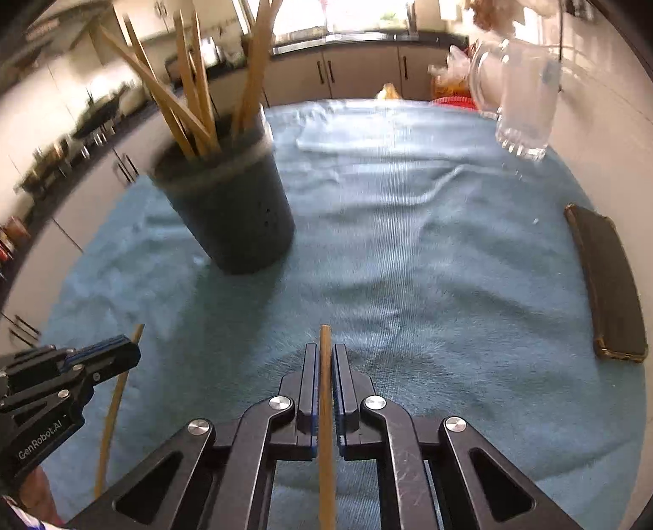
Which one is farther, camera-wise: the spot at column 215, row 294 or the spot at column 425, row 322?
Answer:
The spot at column 215, row 294, by depth.
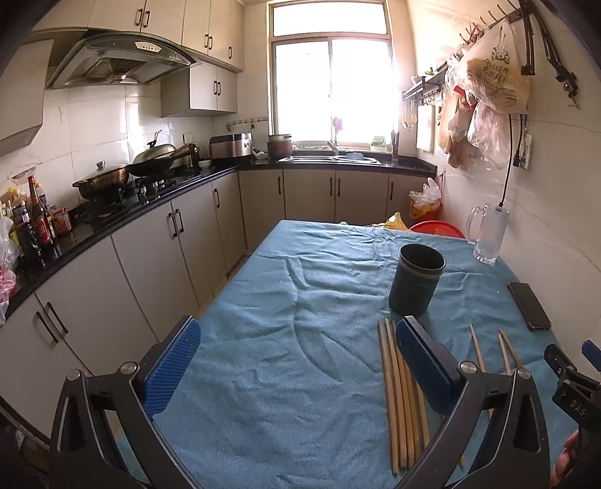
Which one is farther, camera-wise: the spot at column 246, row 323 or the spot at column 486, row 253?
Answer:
The spot at column 486, row 253, by depth.
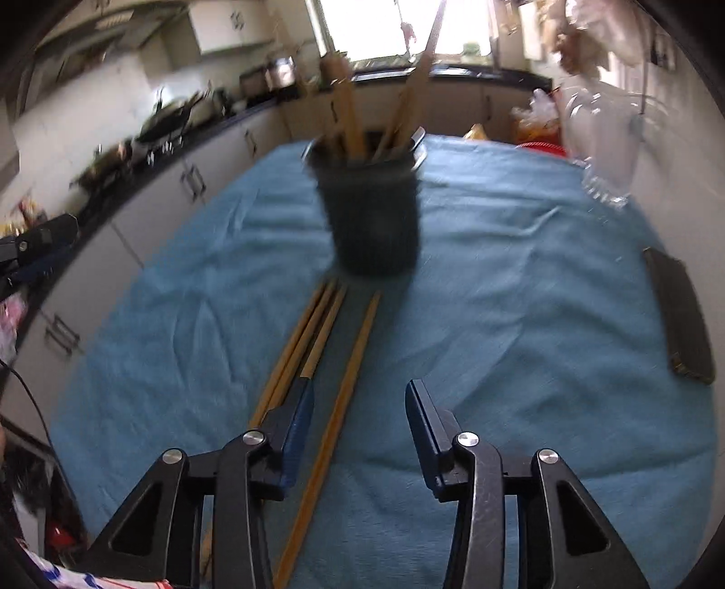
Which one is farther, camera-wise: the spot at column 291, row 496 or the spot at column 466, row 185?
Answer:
The spot at column 466, row 185, by depth.
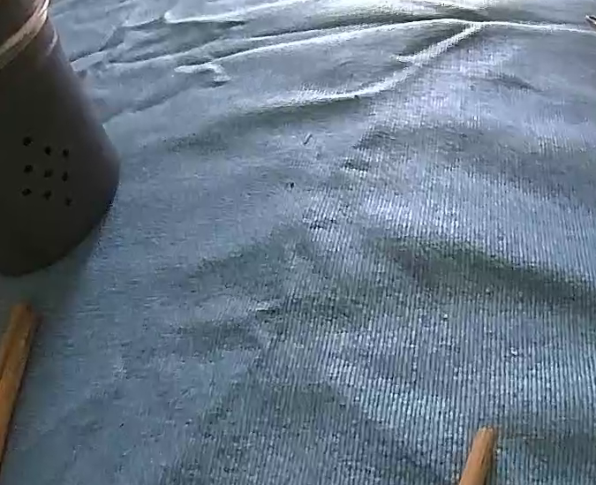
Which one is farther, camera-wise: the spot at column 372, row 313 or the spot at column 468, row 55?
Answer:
The spot at column 468, row 55, by depth.
